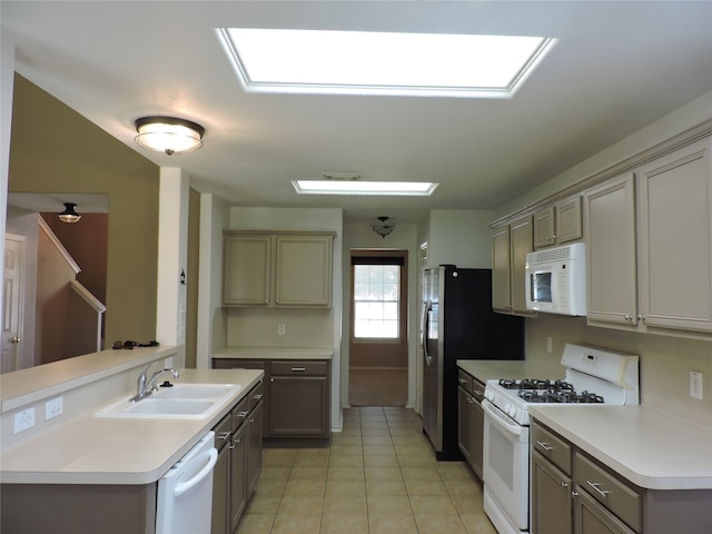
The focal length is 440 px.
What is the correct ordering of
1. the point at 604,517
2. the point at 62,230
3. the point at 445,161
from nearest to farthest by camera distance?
the point at 604,517, the point at 445,161, the point at 62,230

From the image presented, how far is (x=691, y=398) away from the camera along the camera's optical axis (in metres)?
2.09

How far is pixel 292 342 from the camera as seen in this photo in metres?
4.81

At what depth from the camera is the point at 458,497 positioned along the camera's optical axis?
327 centimetres

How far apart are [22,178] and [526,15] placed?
406 cm

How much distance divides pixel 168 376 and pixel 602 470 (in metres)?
2.58

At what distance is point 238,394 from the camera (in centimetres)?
261

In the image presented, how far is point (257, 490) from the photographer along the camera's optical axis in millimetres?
3373

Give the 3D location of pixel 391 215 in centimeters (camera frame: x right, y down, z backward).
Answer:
(40, -60, -509)

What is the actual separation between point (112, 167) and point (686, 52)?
388 centimetres

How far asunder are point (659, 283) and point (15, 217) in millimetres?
5485

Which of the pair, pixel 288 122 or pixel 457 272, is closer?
pixel 288 122

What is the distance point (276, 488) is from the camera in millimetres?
3395

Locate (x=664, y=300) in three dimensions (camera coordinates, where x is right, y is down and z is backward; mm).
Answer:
(1318, 145, -1886)

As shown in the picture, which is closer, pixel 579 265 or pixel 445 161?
pixel 579 265

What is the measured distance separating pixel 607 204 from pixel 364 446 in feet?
10.3

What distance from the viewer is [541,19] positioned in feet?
4.69

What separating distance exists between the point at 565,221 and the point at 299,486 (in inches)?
107

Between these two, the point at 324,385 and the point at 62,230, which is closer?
the point at 324,385

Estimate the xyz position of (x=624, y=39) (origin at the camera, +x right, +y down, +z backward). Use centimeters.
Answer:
(94, -80, -155)

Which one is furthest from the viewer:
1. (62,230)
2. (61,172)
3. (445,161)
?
(62,230)

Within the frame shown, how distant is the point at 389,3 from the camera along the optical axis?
1364 millimetres

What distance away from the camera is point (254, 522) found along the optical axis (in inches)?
114
